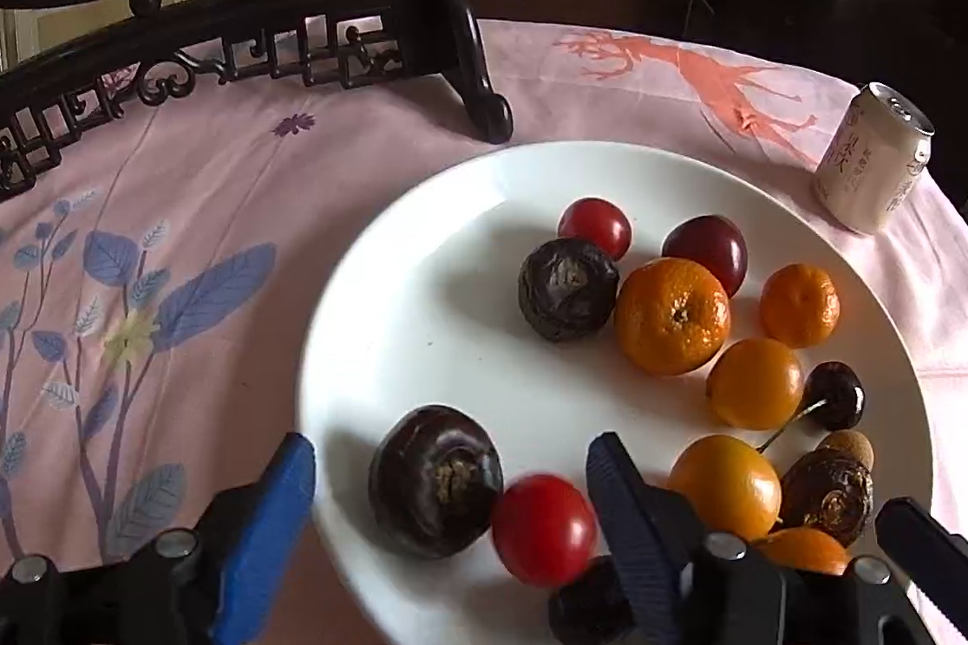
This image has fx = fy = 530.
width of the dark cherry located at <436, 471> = 4.1 centimetres
